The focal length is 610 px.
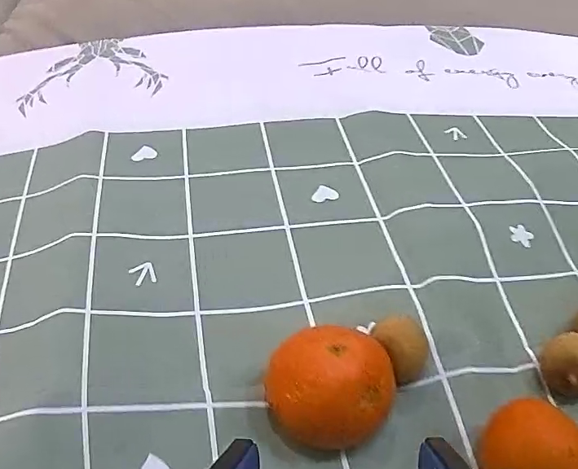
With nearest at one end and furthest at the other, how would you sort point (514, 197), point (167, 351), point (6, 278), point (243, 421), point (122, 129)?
point (243, 421), point (167, 351), point (6, 278), point (514, 197), point (122, 129)

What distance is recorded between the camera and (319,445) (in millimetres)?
204

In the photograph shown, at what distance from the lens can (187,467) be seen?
0.672ft

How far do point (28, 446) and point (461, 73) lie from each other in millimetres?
383

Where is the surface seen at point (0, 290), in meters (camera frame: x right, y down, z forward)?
(-0.137, 0.023, 0.265)

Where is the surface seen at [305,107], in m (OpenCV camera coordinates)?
(0.010, -0.082, 0.387)

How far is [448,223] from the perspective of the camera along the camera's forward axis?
0.305 m

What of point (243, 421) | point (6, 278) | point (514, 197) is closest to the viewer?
point (243, 421)

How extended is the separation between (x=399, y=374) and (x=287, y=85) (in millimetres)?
244

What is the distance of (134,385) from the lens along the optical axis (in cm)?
22.7

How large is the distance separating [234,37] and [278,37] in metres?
0.035

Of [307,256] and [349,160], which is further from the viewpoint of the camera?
[349,160]

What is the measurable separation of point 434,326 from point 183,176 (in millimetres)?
159

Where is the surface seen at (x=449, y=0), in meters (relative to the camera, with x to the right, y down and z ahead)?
(0.151, -0.232, 0.549)

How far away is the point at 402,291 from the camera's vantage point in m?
0.269

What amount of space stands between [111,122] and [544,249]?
26.7cm

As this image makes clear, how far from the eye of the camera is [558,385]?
0.225 m

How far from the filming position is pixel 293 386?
0.201 metres

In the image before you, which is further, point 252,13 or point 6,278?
point 252,13

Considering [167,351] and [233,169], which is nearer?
[167,351]

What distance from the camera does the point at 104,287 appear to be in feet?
0.869

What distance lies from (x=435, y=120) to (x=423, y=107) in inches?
0.73

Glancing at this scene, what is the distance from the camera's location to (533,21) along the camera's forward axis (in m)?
0.541
